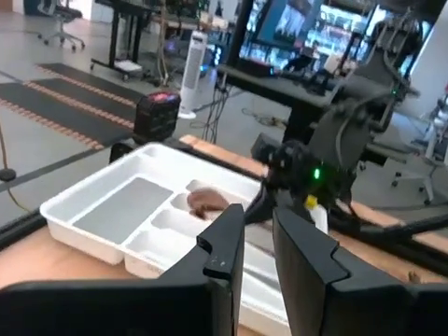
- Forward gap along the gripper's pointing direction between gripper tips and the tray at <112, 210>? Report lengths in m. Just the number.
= 0.349
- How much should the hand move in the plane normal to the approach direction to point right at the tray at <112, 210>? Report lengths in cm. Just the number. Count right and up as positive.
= -21.5, -17.6
